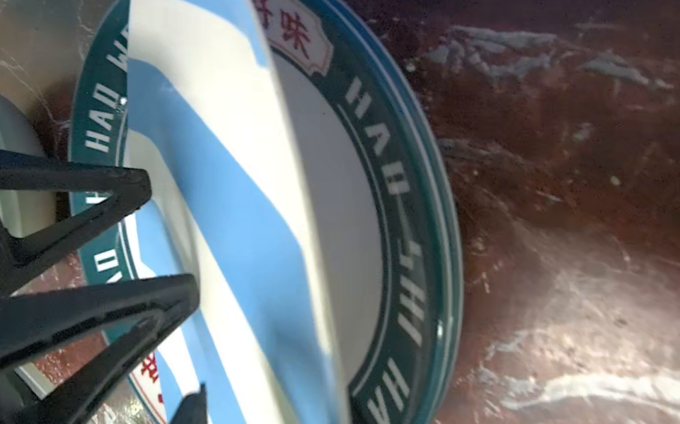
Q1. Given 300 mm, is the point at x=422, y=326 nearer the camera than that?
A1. yes

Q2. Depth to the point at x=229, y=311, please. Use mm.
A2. 133

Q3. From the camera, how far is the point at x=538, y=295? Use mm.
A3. 155

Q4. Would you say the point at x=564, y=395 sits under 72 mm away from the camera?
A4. no

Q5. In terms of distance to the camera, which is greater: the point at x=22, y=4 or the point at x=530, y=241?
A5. point at x=22, y=4

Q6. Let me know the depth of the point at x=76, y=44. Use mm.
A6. 260

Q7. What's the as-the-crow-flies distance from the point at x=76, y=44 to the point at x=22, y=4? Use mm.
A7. 74

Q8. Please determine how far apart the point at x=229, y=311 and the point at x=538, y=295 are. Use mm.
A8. 90

